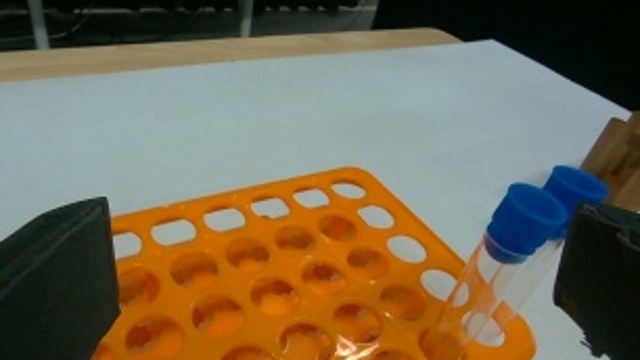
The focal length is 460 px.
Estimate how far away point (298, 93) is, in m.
0.404
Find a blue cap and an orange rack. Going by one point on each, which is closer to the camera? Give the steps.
Blue cap: pixel (532, 214), depth ≈ 11.9 cm
Orange rack: pixel (285, 275), depth ≈ 17.8 cm
Compare the depths: 11.9 < 17.8
Closer to the camera: blue cap
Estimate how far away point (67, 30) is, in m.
1.824
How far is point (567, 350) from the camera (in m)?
0.235
